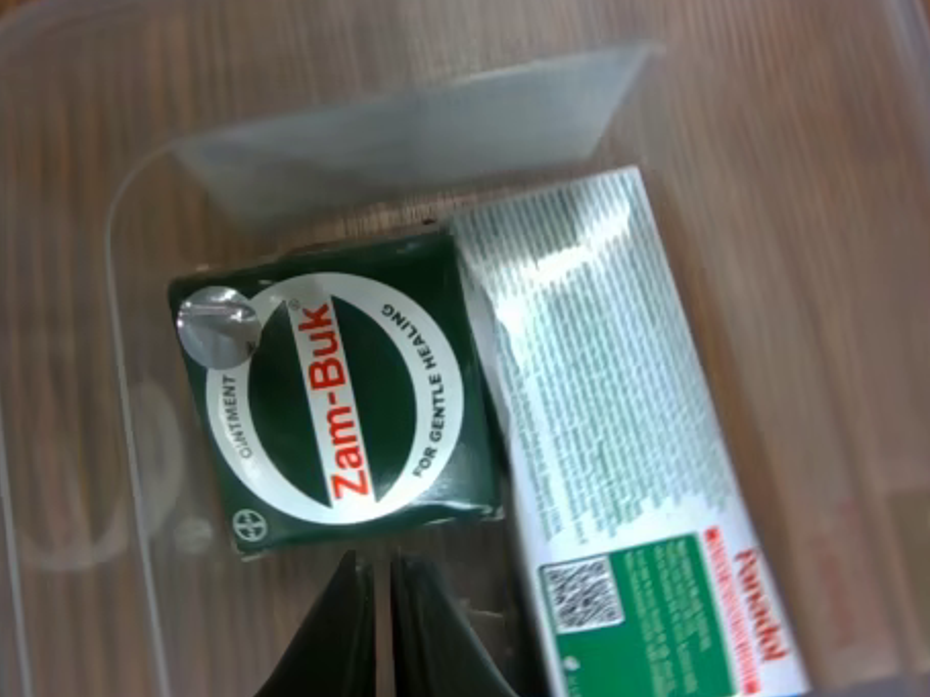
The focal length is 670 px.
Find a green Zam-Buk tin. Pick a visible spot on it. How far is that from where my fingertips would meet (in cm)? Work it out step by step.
Where the fingertips would meet: pixel (397, 582), depth ≈ 9.5 cm
Green Zam-Buk tin: pixel (326, 334), depth ≈ 14.8 cm
Ahead = object depth - fingertip depth = 14.8 - 9.5 = 5.3 cm
Right of the fingertips ≈ -1.6 cm
Down from the fingertips ≈ -3.6 cm
Total distance = sqrt(ahead^2 + right^2 + down^2) = sqrt(5.3^2 + (-1.6)^2 + (-3.6)^2) = 6.6 cm
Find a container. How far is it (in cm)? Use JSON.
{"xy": [779, 115], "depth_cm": 18.9}
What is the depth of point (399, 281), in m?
0.150
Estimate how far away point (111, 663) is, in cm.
17.8
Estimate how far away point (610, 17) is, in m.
0.193
